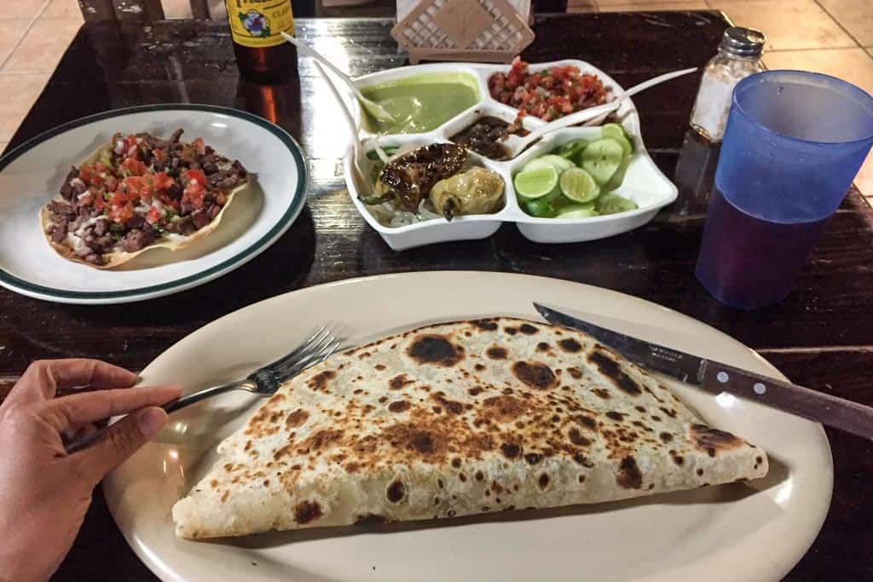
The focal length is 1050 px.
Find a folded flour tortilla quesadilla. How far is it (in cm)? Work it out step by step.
Pixel: (457, 435)
Opposite edges: (173, 509), (758, 448)
Size in the image = √((758 - 173)² + (509 - 448)²) = 588 px
True size ≈ 30.1 cm
Distance from the camera = focal length · true size / size in the image = 1050 · 30.1 / 588 = 53.8 cm
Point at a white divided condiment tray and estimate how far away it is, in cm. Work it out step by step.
Pixel: (530, 227)
Opposite edges: (347, 153), (674, 185)
Size in the image = √((674 - 347)² + (185 - 153)²) = 329 px
True size ≈ 21.3 cm
Distance from the camera = focal length · true size / size in the image = 1050 · 21.3 / 329 = 68.0 cm
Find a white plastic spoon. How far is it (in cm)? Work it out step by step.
Pixel: (587, 112)
Opposite edges: (509, 147), (696, 67)
Size in the image = √((696 - 509)² + (147 - 67)²) = 203 px
True size ≈ 14.0 cm
Distance from the camera = focal length · true size / size in the image = 1050 · 14.0 / 203 = 72.4 cm
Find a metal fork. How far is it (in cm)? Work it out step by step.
Pixel: (271, 371)
Opposite edges: (167, 411), (339, 341)
Size in the image = √((339 - 167)² + (411 - 341)²) = 186 px
True size ≈ 10.4 cm
Distance from the camera = focal length · true size / size in the image = 1050 · 10.4 / 186 = 58.7 cm
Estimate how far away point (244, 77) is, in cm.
83.6
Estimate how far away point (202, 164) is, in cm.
71.4
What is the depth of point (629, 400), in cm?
56.0
